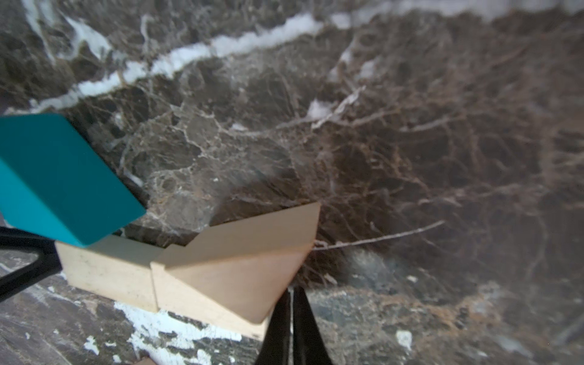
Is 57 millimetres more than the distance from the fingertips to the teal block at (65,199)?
Nope
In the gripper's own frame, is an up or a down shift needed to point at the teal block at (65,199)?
Up
